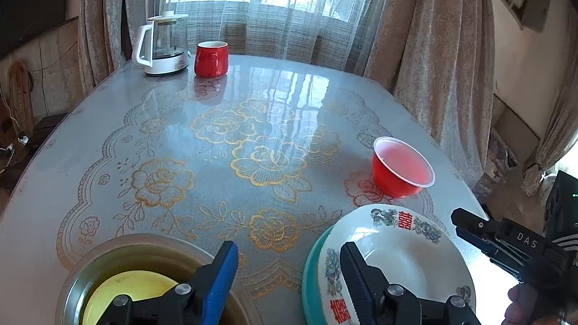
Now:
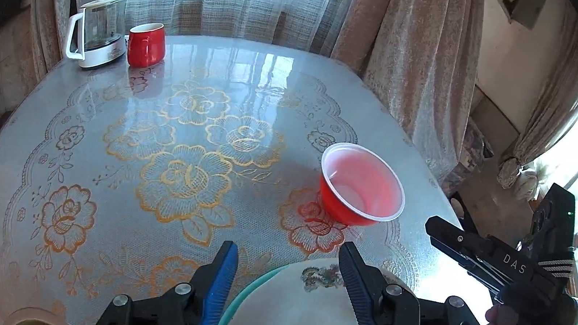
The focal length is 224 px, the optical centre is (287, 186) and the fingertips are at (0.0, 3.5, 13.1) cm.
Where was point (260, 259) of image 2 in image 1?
[334, 214]
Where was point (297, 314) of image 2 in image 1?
[369, 242]
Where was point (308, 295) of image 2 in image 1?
[375, 229]
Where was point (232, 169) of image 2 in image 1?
[305, 154]
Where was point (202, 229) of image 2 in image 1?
[289, 192]
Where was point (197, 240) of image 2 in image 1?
[286, 199]
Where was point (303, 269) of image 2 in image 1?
[371, 209]
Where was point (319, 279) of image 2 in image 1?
[382, 218]
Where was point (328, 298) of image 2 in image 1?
[388, 234]
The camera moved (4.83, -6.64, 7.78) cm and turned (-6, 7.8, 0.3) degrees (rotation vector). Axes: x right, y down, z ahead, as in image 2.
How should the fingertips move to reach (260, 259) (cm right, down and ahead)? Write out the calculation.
Match in image 1: (334, 214)
Lens distortion: small
Corrected for the turn = (334, 214) rotated by (6, -7.8, -0.3) degrees = (303, 190)
Parallax in y = 190 - 259 = -69 px
Pixels from centre = 190 - 186 = 4 px
Depth = (focal length · move down - pixels from centre · move ahead) / parallax = (224 · (-6.64) - 4 · 7.78) / (-69) = (-1487.36 - 31.12) / (-69) = -1518.48 / (-69) = 22.0 cm
Right of the camera ≈ -2.8 cm
Down from the camera ≈ 7.5 cm
Offset = (right, down, depth) - fingertips = (-2.8, 7.5, 22.0) - (0.0, 3.5, 13.1) = (-2.8, 4.0, 8.9) cm
If I closed now, would that point be between the fingertips? no
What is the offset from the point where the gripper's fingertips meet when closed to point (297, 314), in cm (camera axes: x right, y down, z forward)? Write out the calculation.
Match in image 1: (369, 242)
Lens distortion: too large to triangulate
Depth by eye ≈ 16.0 cm
Right of the camera ≈ 0.8 cm
Down from the camera ≈ 10.4 cm
Offset = (right, down, depth) - fingertips = (0.8, 10.4, 16.0) - (0.0, 3.5, 13.1) = (0.8, 6.9, 2.9) cm
If I closed now, would that point be between the fingertips? no
